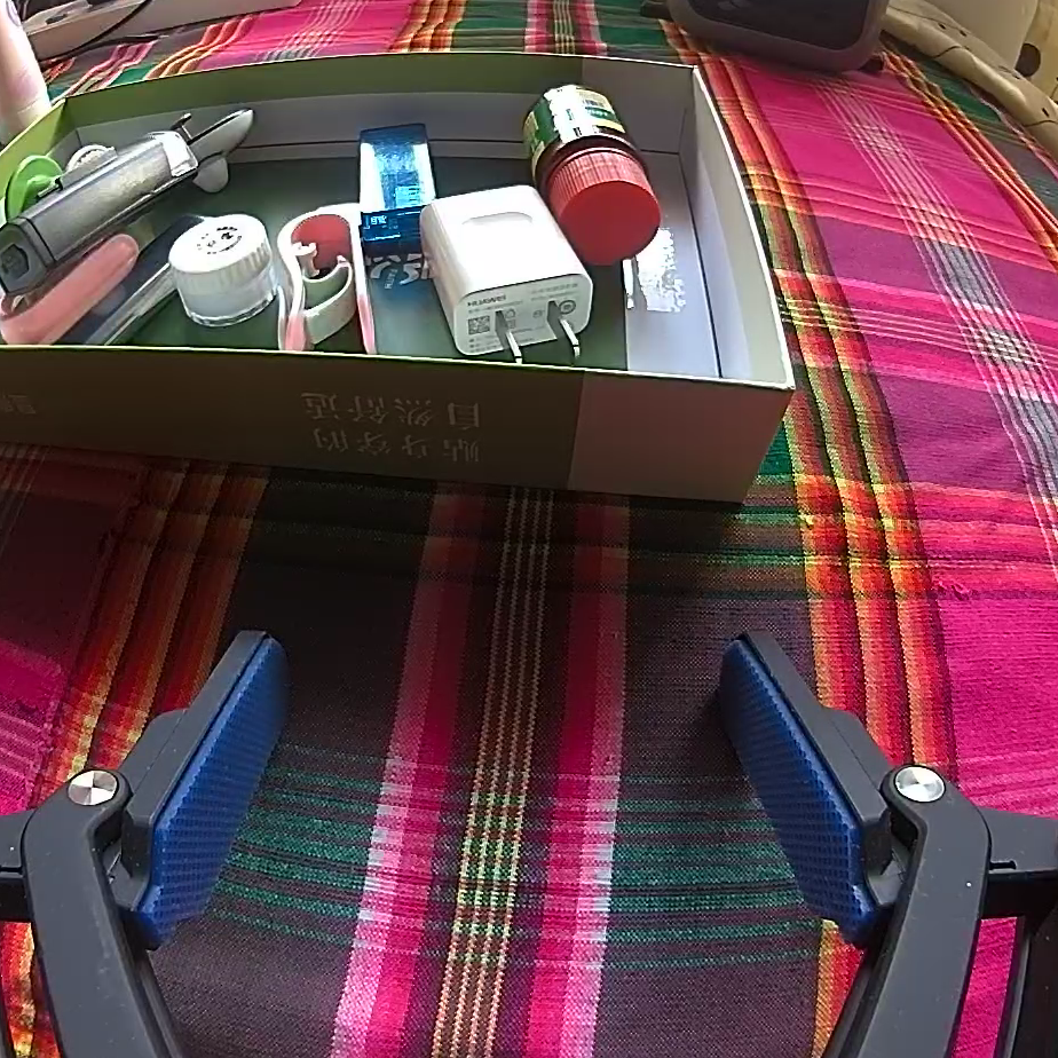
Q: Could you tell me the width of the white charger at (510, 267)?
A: Looks like 3.3 cm.
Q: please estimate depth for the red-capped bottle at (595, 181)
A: Around 16.3 cm.
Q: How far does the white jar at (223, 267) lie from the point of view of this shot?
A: Looks like 16.0 cm.
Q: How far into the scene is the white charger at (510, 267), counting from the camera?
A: Looks like 15.4 cm.
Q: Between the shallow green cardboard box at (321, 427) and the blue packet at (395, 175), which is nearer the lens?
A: Going with the shallow green cardboard box.
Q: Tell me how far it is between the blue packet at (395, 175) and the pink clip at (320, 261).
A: Looks like 3.8 cm.
